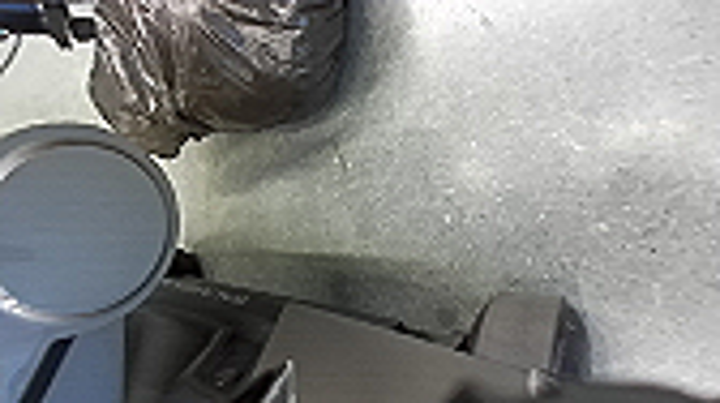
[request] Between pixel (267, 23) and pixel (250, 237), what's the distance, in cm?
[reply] About 33.1 cm
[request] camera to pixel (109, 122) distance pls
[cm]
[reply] About 45.1 cm
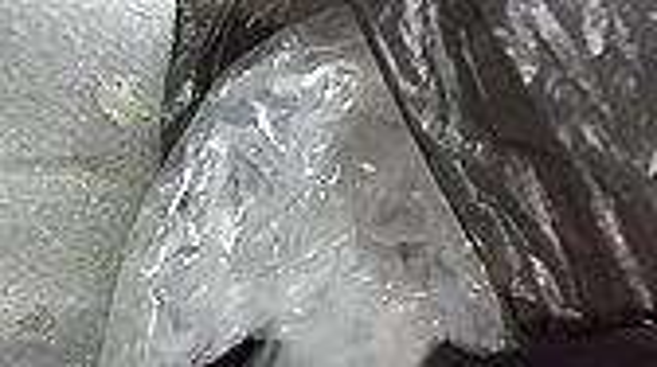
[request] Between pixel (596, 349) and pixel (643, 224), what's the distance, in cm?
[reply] About 3.3 cm
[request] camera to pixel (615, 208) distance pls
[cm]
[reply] About 8.2 cm
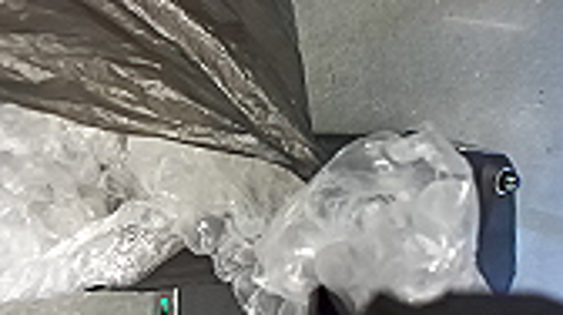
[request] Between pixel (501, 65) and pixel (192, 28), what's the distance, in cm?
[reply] About 120.3 cm
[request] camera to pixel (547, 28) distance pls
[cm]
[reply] About 109.1 cm
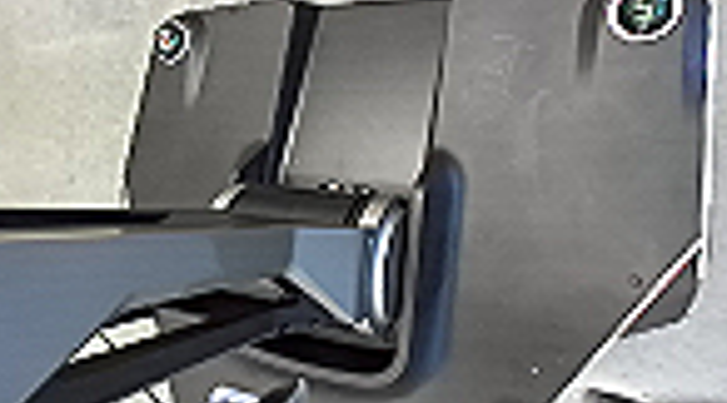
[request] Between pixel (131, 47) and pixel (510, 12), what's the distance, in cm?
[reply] About 90.4 cm
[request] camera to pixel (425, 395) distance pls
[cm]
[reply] About 38.8 cm
